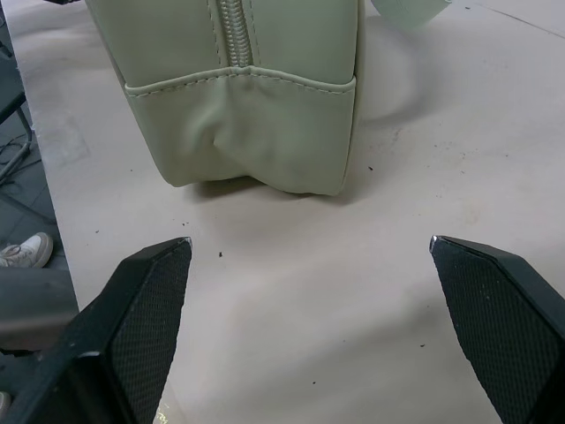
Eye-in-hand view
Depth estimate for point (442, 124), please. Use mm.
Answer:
190mm
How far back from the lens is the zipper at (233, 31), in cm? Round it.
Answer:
12cm
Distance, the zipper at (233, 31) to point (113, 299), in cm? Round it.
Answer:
10cm
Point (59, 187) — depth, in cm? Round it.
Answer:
19cm
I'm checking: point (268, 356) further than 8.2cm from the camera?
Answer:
yes
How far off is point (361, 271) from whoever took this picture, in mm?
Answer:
140mm
